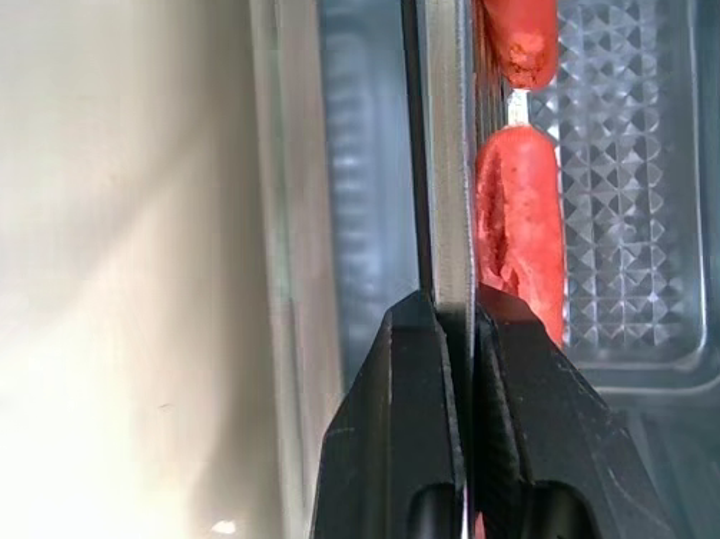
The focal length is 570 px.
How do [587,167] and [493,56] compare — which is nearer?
[493,56]

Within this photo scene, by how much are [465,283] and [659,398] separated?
26.5 centimetres

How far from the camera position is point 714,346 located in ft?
0.924

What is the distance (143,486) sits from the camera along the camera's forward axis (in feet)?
0.567

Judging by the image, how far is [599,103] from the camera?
0.288 m

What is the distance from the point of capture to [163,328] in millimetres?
182

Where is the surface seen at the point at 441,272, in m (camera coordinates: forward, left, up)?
(0.078, -0.011, 0.000)

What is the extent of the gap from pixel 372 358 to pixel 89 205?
0.124m

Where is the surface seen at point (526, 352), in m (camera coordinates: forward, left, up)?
(0.069, -0.021, -0.010)

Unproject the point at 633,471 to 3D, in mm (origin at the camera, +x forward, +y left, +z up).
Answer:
(58, -29, -21)

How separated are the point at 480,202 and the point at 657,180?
0.749 feet

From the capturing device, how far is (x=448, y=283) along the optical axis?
78mm

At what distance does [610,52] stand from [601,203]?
0.259 feet

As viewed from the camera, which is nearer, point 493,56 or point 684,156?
point 493,56

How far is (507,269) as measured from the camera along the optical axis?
0.098 metres

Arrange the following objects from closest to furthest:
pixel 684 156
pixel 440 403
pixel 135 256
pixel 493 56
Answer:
pixel 440 403
pixel 493 56
pixel 135 256
pixel 684 156

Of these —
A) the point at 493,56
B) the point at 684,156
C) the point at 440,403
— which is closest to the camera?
the point at 440,403

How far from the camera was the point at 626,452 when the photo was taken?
60 mm

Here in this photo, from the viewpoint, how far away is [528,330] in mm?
73

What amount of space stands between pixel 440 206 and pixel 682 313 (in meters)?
0.261

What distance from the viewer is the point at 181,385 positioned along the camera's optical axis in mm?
185

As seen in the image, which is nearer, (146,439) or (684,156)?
(146,439)
